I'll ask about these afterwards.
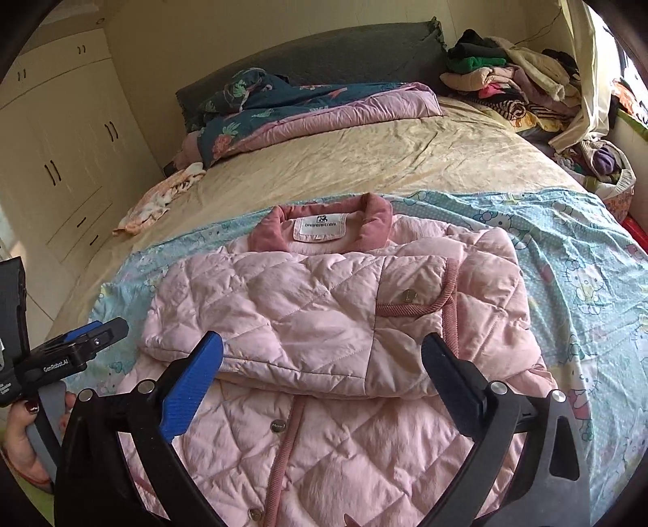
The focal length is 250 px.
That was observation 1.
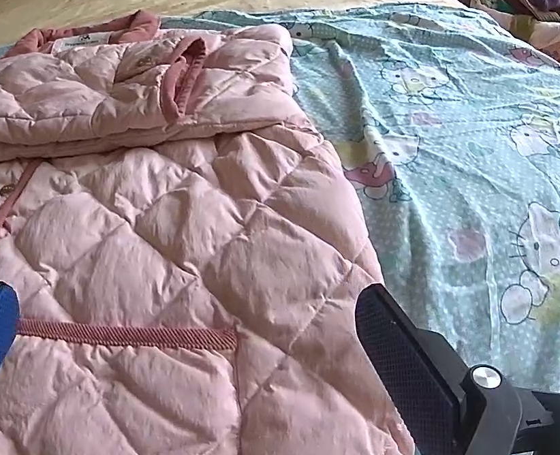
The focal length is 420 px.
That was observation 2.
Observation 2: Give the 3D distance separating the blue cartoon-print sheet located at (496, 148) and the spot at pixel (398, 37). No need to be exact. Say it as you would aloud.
Twenty-six centimetres.
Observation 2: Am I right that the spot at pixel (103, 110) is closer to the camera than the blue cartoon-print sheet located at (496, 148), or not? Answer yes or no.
Yes.
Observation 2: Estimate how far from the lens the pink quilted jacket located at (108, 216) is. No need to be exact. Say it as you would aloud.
Twenty-eight centimetres.
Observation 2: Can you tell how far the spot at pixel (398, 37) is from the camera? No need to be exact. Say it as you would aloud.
Fifty-five centimetres.
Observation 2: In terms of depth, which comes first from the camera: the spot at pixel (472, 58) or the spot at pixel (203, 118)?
The spot at pixel (203, 118).
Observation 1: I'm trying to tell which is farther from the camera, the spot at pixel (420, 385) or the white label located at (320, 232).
The white label located at (320, 232).
